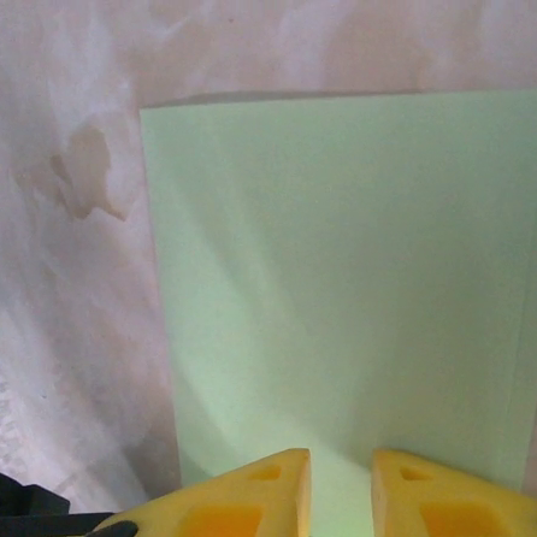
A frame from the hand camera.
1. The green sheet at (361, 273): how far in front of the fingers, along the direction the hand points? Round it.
1 centimetre
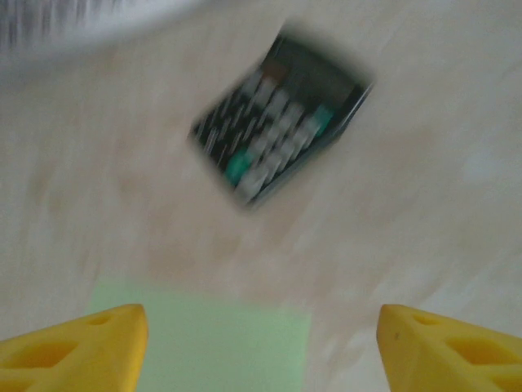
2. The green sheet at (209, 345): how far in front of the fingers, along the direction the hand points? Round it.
10 centimetres
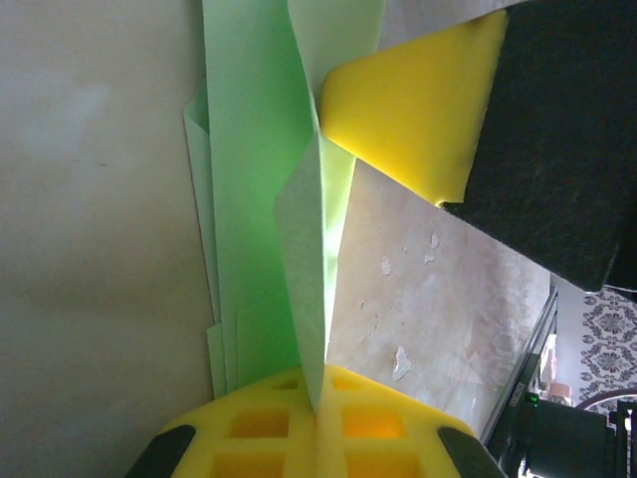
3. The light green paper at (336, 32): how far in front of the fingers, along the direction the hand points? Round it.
4 centimetres
